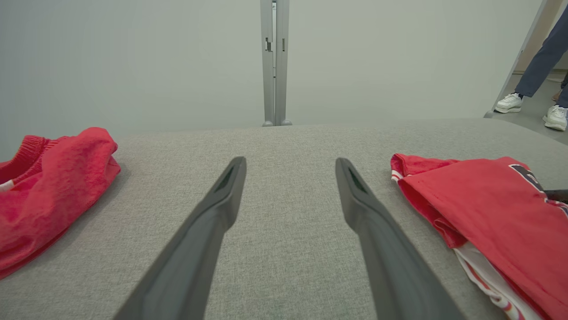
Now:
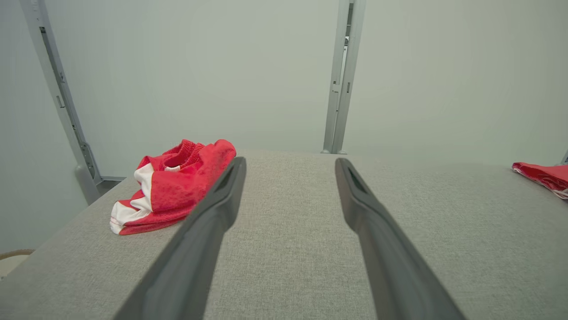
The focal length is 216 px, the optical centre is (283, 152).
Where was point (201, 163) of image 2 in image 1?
[43, 172]
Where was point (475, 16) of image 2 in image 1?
out of view
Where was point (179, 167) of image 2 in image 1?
[11, 182]
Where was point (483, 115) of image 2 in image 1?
[424, 68]
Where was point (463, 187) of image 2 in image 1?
[413, 149]
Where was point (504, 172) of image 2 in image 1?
[450, 126]
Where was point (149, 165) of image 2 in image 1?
out of view
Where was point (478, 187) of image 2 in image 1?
[428, 147]
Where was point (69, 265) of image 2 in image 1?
out of view
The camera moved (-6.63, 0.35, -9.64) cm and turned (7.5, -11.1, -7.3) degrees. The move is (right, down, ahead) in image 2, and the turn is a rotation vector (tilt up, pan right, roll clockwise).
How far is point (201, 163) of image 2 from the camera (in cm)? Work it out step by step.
Same point in image 1: (43, 172)
Lens distortion: too large to triangulate
Depth by eye ~ 33.1 cm
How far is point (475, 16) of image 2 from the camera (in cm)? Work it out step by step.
Same point in image 1: out of view, so can't triangulate
Depth by eye ~ 64.7 cm
